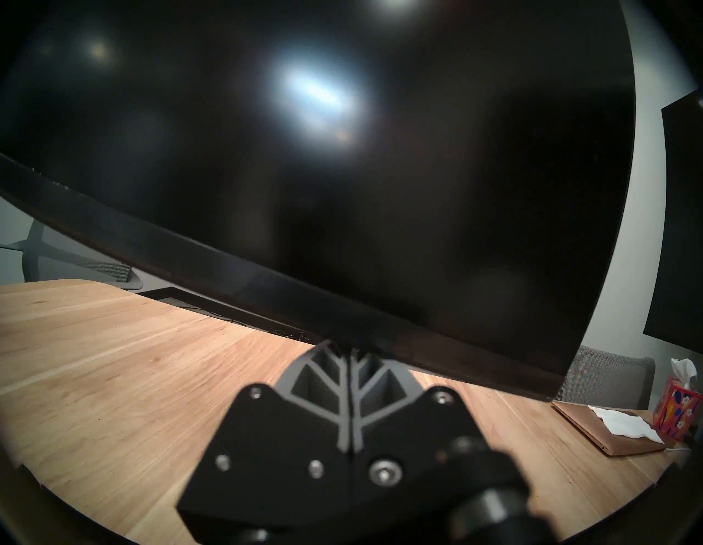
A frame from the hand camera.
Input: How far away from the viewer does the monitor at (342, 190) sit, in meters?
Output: Approx. 0.093 meters.
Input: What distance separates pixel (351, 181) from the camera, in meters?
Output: Approx. 0.093 meters.
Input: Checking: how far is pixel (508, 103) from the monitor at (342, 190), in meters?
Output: Approx. 0.083 meters.
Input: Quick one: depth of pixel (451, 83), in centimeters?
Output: Approx. 9.7 centimeters.
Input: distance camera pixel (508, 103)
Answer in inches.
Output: Approx. 4.0 inches.
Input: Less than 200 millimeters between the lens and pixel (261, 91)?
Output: Yes.
